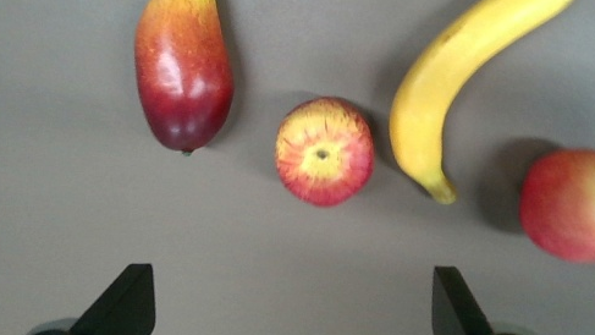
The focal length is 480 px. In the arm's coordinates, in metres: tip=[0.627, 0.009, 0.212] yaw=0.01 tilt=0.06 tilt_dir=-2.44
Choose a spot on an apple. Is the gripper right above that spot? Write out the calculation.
Apple: pixel (324, 150)
Spot straight below the gripper: (318, 176)
Gap right in the picture ≈ 0.004 m
Gap up in the picture ≈ 0.017 m
Picture right, in the arm's axes = (cos(yaw), sin(yaw)) = (cos(0.01), sin(0.01)) = (1.000, 0.010)
Picture up, in the arm's axes = (-sin(yaw), cos(yaw)) = (-0.010, 1.000)
Move = gap right * picture right + gap up * picture up = 0.004 * (1.000, 0.010) + 0.017 * (-0.010, 1.000) = (0.004, 0.017) m
Target = tip + move = (0.627, 0.009) + (0.004, 0.017) = (0.631, 0.026) m
Length of the move = sqrt(0.004^2 + 0.017^2) = 0.017 m
Lined up (within 0.02 m)? 0.017 < 0.02, so yes
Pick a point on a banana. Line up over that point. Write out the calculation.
Banana: pixel (472, 69)
Spot straight below the gripper: (318, 176)
Gap right in the picture ≈ 0.107 m
Gap up in the picture ≈ 0.068 m
Picture right, in the arm's axes = (cos(yaw), sin(yaw)) = (cos(0.01), sin(0.01)) = (1.000, 0.010)
Picture up, in the arm's axes = (-sin(yaw), cos(yaw)) = (-0.010, 1.000)
Move = gap right * picture right + gap up * picture up = 0.107 * (1.000, 0.010) + 0.068 * (-0.010, 1.000) = (0.106, 0.069) m
Target = tip + move = (0.627, 0.009) + (0.106, 0.069) = (0.733, 0.078) m
Length of the move = sqrt(0.106^2 + 0.069^2) = 0.126 m
Already lined up (within 0.02 m)? 0.126 >= 0.02, so no
